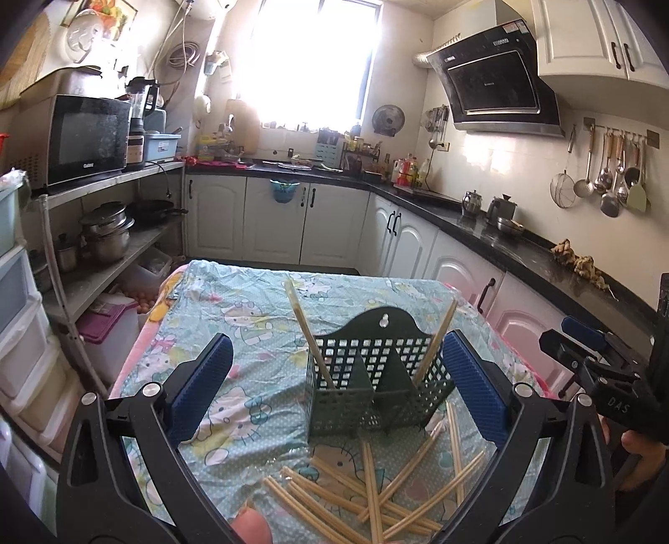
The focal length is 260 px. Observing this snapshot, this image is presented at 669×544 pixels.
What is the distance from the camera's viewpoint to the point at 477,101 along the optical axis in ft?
3.762

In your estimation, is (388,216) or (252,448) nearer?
(252,448)

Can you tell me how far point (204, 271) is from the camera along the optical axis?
571mm

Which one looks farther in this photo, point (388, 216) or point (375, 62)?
point (375, 62)

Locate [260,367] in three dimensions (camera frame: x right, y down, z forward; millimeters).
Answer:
(-114, 155, 366)

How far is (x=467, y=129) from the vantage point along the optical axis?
4.535 ft

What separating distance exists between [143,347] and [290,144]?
1995mm

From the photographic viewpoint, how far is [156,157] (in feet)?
3.422

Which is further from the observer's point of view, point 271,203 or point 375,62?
point 375,62

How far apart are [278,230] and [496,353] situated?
149.3 centimetres

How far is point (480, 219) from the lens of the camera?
114.0 cm

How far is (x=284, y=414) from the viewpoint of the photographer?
0.300m

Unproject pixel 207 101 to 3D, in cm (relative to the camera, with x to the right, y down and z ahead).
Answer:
(-95.5, -124.8, 147.6)

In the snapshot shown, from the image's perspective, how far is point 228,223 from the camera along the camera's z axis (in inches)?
62.72

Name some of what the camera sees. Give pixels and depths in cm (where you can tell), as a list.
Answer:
- cartoon-print cloth (234, 310): 48.2 cm
- dark green slotted utensil basket (379, 383)

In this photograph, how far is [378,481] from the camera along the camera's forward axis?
8.80 inches

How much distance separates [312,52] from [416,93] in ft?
3.333

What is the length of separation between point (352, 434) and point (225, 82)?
2349mm
